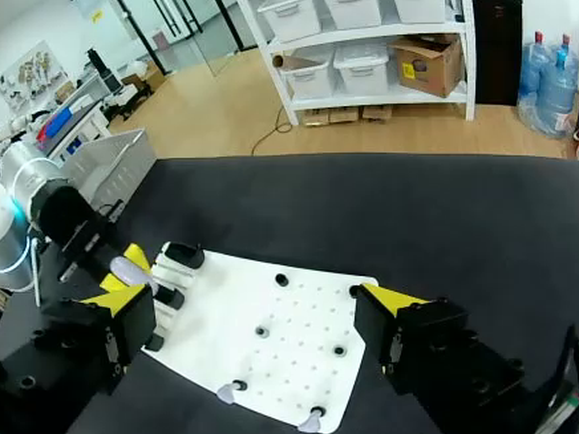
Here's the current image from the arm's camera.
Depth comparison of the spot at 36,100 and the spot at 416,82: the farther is the spot at 36,100.
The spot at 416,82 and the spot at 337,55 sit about 0.48 metres from each other.
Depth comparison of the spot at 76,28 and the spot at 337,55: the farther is the spot at 76,28.
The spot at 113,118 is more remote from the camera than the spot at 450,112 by 1.68 metres.
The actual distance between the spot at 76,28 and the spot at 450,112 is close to 5.14 metres.
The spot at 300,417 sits 0.20 metres from the camera.
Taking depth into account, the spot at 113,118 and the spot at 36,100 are 1.46 metres apart.
